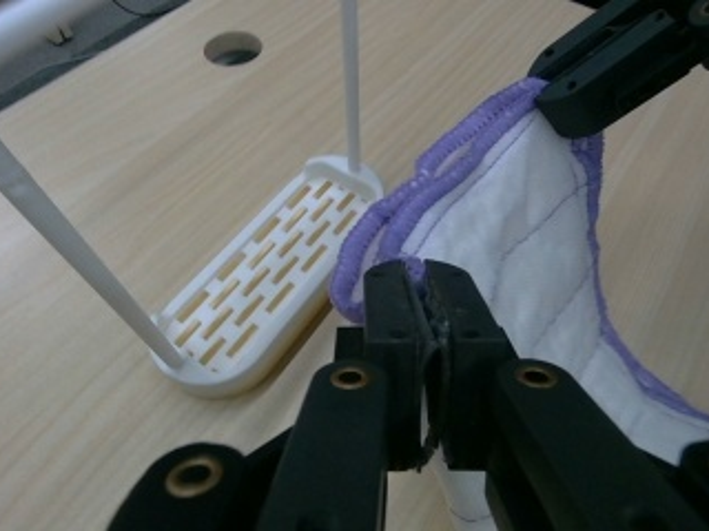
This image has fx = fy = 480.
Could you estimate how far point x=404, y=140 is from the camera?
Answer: 13.9 inches
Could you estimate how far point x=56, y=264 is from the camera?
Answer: 11.7 inches
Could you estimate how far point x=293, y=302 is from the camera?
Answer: 10.1 inches
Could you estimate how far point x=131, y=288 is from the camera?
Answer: 11.3 inches
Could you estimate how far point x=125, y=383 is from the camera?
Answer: 10.1 inches
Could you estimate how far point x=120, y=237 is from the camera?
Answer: 12.1 inches
